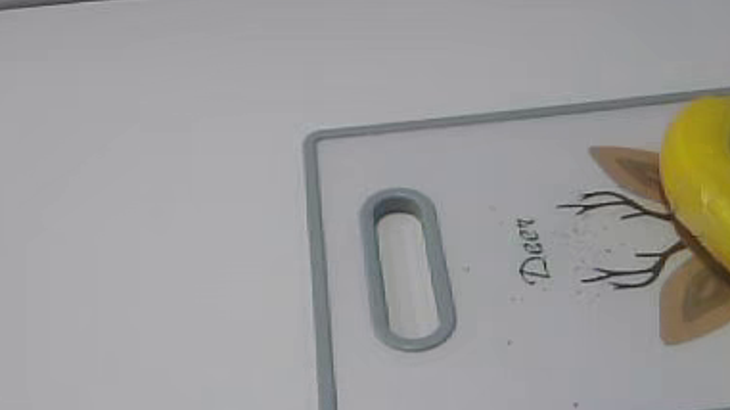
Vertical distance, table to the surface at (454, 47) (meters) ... 0.000
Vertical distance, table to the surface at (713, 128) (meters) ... 0.034
